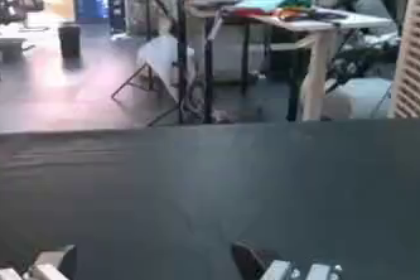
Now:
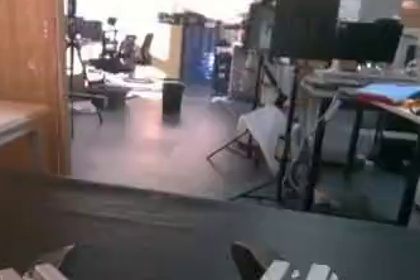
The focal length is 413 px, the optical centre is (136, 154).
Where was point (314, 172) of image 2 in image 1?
[208, 91]
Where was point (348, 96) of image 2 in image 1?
[228, 13]
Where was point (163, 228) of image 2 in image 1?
[20, 167]
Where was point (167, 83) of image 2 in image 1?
[62, 28]
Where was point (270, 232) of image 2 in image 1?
[128, 150]
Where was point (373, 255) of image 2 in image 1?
[222, 152]
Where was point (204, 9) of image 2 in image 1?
out of view
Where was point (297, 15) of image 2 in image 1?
out of view
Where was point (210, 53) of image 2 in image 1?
out of view
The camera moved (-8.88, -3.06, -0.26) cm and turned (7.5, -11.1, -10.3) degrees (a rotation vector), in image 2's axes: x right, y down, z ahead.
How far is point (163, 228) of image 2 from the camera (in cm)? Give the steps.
Same point in image 1: (20, 167)
Lens distortion: small
Without the rotation = (20, 167) rotated by (-7.5, 11.1, 10.3) degrees = (97, 207)
Disparity in x = 97 - 163 = -66 px
Pixels from centre = 97 - 136 = -39 px
Depth = (focal length * move right - pixels from centre * move ahead) / disparity = (413 * (-8.88) - (-39) * (-0.26)) / (-66) = (-3667.44 - 10.14) / (-66) = -3677.58 / (-66) = 55.7 cm
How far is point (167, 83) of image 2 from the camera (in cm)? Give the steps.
Same point in image 1: (62, 28)
Lens distortion: small
Without the rotation = (62, 28) rotated by (-7.5, 11.1, 10.3) degrees = (161, 82)
Disparity in x = 161 - 167 = -6 px, too small to triangulate
Estimated depth ≈ 565.7 cm
